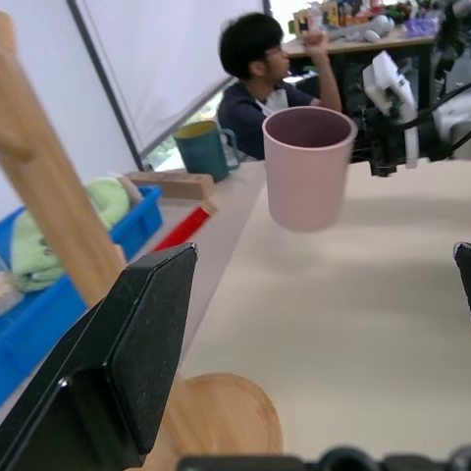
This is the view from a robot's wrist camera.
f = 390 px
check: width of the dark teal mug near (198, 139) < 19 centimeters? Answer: Yes
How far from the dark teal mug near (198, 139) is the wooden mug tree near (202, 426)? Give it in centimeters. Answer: Roughly 53.5 centimeters in a straight line.
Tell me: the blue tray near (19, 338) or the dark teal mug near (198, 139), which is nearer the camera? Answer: Going with the blue tray.
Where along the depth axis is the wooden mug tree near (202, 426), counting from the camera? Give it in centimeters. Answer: About 28.0 centimeters.
